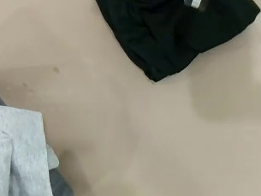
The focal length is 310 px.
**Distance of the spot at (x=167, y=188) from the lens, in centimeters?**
49.0 centimetres

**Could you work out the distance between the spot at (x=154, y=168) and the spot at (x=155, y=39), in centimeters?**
20.5 centimetres

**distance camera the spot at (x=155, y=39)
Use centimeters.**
47.6 centimetres

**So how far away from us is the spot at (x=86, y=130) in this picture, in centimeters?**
49.6 centimetres

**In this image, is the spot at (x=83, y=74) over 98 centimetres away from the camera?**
no

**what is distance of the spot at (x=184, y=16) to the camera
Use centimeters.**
48.0 centimetres

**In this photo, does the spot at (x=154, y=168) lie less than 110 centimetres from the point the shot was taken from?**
yes

